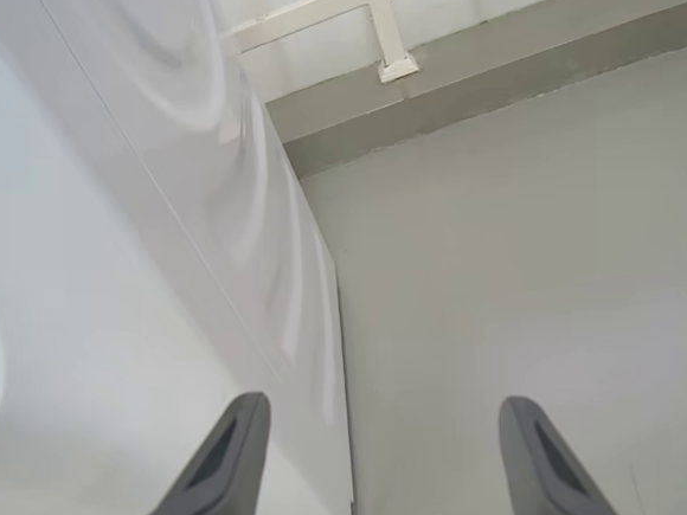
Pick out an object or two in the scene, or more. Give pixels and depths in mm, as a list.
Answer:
- raised grey ledge [556,44]: 969 mm

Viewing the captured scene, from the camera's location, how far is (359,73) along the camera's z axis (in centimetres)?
112.1

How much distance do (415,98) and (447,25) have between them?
9.59 inches

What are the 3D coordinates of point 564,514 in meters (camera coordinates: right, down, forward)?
(0.029, 0.034, 0.074)

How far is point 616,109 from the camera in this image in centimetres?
87.8

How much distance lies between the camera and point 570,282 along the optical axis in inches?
24.71

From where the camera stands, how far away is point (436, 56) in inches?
42.92

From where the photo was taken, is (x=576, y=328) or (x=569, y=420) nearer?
(x=569, y=420)

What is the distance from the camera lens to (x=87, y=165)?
0.263 metres

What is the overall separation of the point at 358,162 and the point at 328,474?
683mm

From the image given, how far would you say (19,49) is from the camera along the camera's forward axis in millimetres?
241

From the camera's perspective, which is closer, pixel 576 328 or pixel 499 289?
pixel 576 328

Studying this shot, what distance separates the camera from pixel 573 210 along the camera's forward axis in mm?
725

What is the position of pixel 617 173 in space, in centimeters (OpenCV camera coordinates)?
(35.3, -10.8, 75.2)

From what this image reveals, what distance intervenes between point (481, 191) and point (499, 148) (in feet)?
0.373

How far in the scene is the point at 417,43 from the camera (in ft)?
3.791

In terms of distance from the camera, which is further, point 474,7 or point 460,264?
point 474,7

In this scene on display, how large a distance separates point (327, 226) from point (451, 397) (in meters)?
0.403
